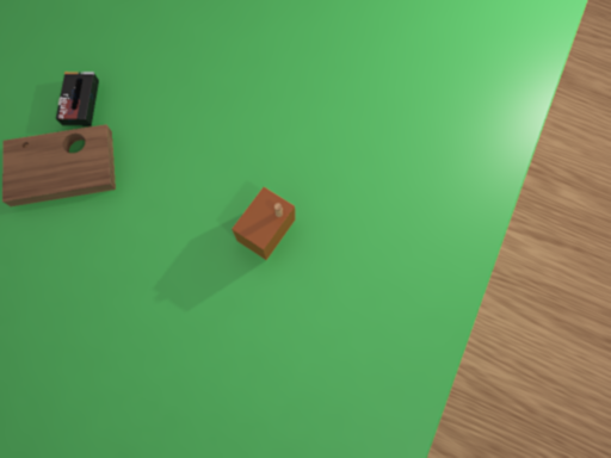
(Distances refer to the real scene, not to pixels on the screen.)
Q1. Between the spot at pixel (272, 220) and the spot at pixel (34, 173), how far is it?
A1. 0.305 meters

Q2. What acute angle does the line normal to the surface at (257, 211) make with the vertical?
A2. 0 degrees

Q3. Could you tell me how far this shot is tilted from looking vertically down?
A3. 18 degrees

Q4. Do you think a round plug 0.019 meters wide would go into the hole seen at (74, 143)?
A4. Yes

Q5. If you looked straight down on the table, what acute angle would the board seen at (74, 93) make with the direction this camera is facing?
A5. 0 degrees

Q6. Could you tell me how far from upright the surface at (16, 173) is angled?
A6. 90 degrees

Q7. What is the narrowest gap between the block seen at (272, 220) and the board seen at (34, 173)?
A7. 0.169 meters

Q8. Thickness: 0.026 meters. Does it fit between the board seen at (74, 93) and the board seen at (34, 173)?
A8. No

